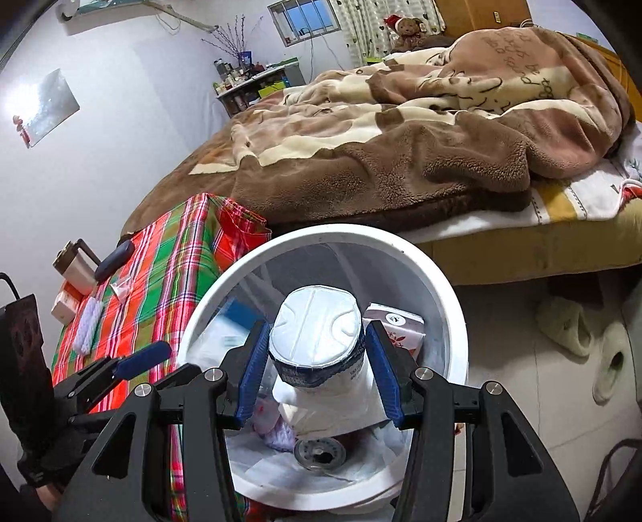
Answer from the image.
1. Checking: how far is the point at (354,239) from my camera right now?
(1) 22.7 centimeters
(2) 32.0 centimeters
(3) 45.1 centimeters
1
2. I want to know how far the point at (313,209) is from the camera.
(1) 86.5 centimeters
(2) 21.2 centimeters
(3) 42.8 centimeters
3
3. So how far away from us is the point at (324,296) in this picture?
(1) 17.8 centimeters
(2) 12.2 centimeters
2
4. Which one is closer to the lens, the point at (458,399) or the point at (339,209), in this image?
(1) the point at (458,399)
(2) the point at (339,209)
1
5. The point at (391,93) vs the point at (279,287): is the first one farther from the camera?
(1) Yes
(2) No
1
